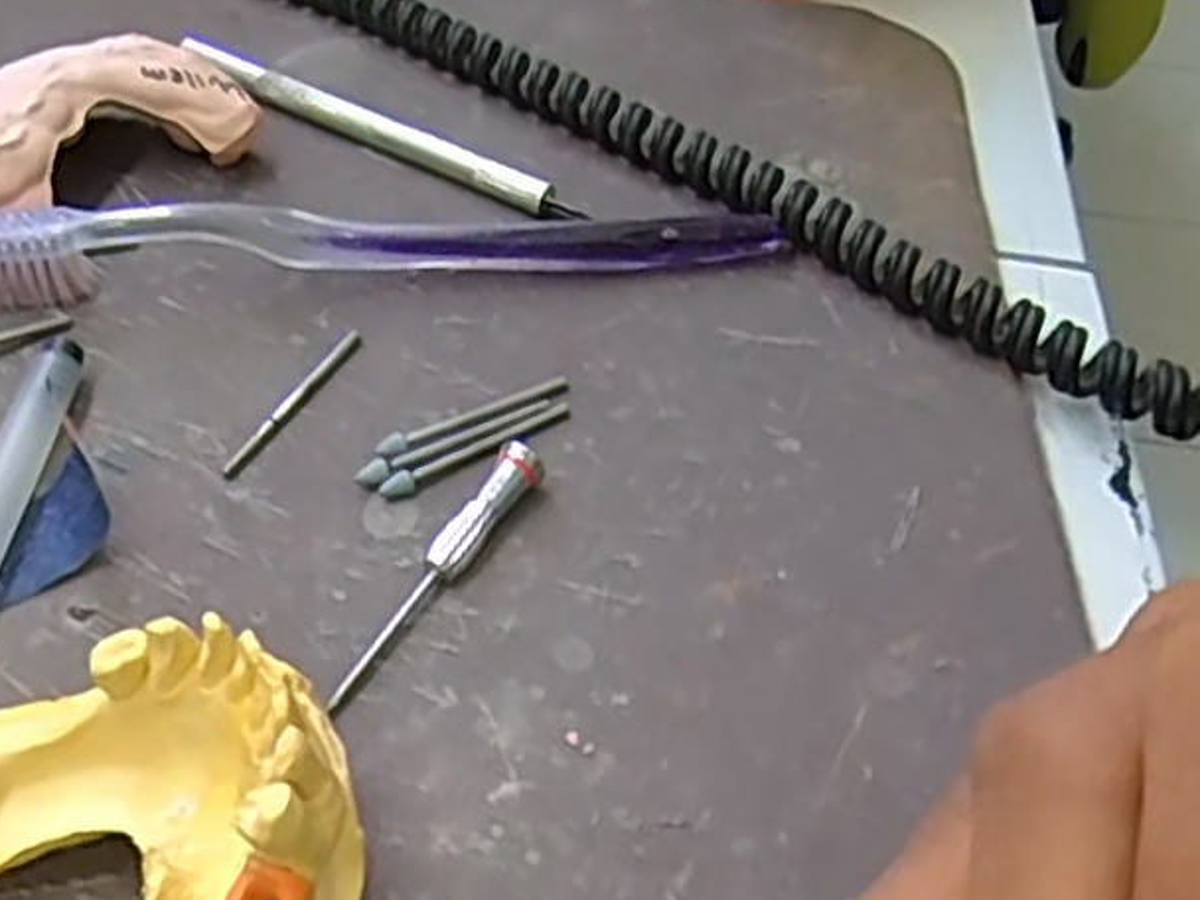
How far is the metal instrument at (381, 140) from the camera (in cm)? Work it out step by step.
Edge pixels: (182, 45), (583, 215)
True span across the line of sight ≈ 10.9 cm
Span in pixels = sqrt((583 - 182)^2 + (215 - 45)^2) = 436 px
Focal length ≈ 1250 px
Depth = focal length * true span / span in pixels = 1250 * 10.9 / 436 = 31.2 cm
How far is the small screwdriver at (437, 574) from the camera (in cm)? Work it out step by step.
Edge pixels: (534, 451), (328, 715)
True span across the line of sight ≈ 5.8 cm
Span in pixels = sqrt((534 - 328)^2 + (715 - 451)^2) = 335 px
Depth = focal length * true span / span in pixels = 1250 * 5.8 / 335 = 21.6 cm
